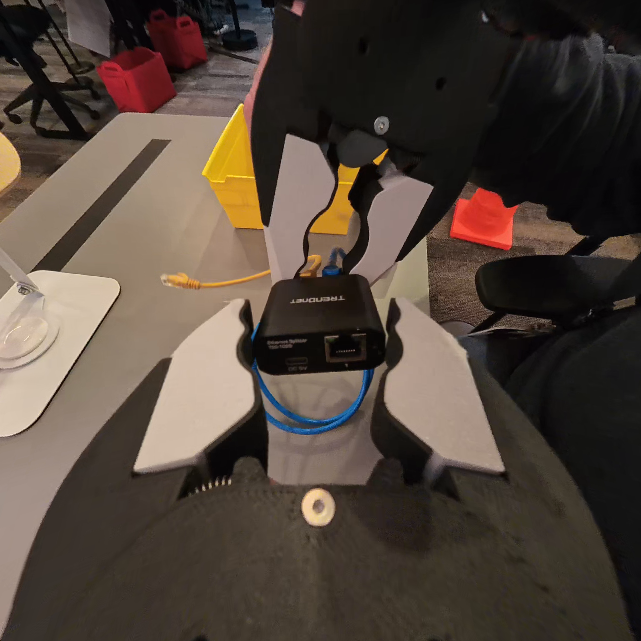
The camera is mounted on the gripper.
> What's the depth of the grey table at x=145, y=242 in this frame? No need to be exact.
approximately 454 millimetres
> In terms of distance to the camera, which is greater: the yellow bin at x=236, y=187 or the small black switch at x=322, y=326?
the yellow bin
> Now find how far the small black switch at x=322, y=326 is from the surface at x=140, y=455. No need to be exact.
approximately 69 millimetres
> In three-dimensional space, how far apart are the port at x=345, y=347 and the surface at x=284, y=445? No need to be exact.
approximately 229 millimetres
